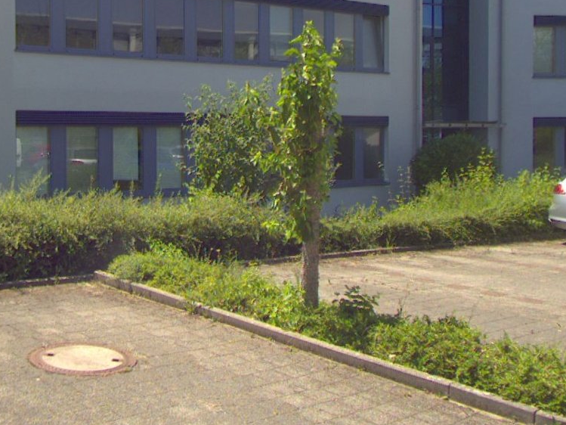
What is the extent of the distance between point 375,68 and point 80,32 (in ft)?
32.0

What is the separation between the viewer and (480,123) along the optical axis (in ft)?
87.7

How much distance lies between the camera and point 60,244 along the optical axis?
772 cm

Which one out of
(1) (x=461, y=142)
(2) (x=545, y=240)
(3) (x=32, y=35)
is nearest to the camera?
(2) (x=545, y=240)

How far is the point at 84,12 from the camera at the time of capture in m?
16.5

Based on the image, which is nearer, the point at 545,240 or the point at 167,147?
the point at 545,240

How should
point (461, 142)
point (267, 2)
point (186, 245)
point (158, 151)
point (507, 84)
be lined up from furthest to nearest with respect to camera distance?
point (507, 84), point (461, 142), point (267, 2), point (158, 151), point (186, 245)

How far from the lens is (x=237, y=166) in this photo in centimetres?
1200

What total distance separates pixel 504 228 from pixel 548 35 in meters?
15.2

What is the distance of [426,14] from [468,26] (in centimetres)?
279

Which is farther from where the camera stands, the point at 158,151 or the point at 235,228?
the point at 158,151

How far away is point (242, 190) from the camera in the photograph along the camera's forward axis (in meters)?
9.97

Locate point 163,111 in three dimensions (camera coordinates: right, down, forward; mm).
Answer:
(-2832, -2306, 17827)

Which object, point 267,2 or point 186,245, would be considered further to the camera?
point 267,2

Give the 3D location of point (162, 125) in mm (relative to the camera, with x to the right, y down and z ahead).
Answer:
(-2909, -2017, 18171)

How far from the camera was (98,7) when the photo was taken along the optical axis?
16559mm

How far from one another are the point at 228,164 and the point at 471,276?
414 cm

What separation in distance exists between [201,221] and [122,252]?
1577 mm

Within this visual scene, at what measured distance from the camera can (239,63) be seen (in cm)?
1937

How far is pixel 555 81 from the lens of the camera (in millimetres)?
26853

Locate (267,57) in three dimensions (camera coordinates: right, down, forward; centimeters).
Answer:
(-44, -398, 2028)

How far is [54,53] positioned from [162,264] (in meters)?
9.91

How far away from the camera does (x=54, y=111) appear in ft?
51.8
